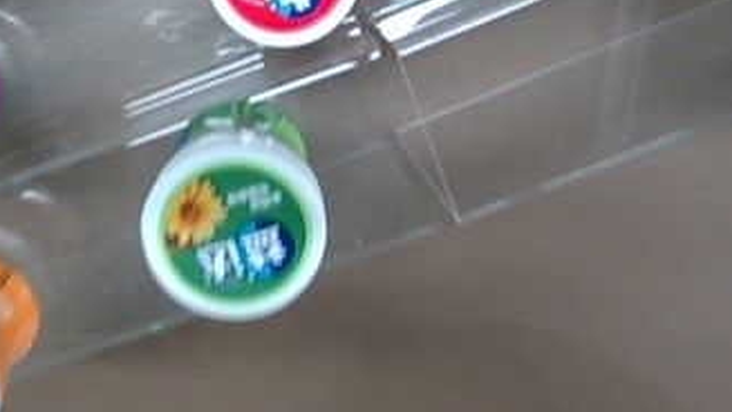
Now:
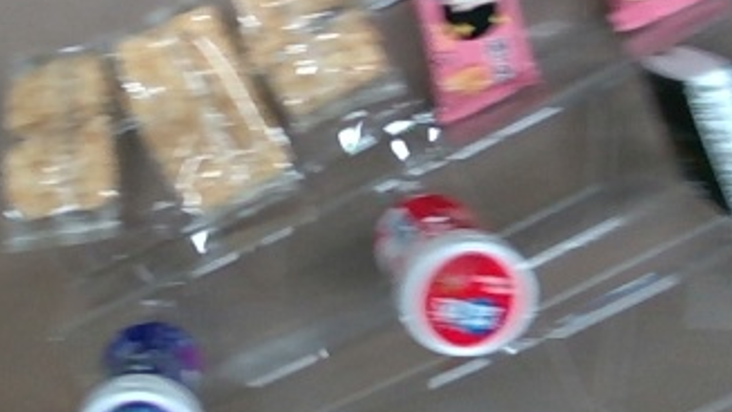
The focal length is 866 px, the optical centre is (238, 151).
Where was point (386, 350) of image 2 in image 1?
hidden
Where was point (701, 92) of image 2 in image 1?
out of view
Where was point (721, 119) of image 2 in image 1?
out of view
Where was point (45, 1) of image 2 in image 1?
out of view
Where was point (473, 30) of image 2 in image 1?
out of view
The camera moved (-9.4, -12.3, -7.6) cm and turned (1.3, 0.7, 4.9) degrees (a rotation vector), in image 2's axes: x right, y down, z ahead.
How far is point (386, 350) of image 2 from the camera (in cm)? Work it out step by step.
Match in image 1: hidden, so can't triangulate
Depth by eye ≈ 56.3 cm
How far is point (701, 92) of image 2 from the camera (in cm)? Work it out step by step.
Match in image 1: out of view, so can't triangulate
Depth by eye ≈ 38.5 cm
